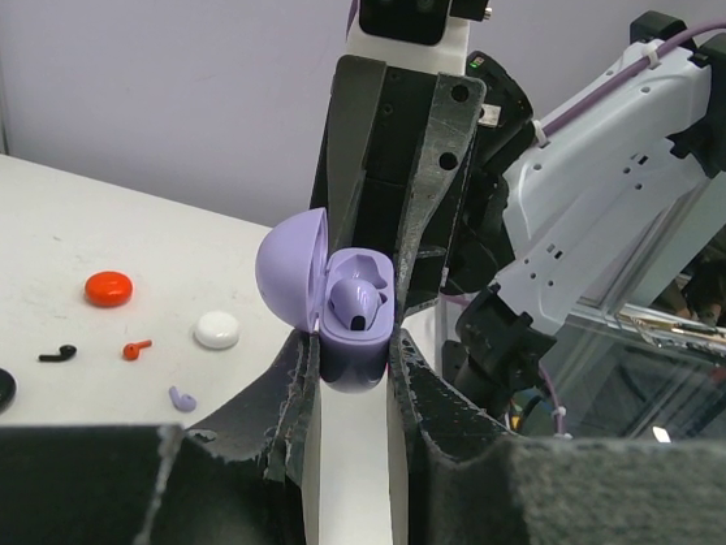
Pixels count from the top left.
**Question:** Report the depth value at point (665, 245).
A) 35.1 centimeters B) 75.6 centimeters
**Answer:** B

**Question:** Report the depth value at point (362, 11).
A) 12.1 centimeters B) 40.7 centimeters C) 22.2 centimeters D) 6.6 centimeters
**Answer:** C

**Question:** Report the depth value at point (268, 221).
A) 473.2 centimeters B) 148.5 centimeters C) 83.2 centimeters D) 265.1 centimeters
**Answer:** C

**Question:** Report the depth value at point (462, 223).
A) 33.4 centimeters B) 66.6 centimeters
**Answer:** A

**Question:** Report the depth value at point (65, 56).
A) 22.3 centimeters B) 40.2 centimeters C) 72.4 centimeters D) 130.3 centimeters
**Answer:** C

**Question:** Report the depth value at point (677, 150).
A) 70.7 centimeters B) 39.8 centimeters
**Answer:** B

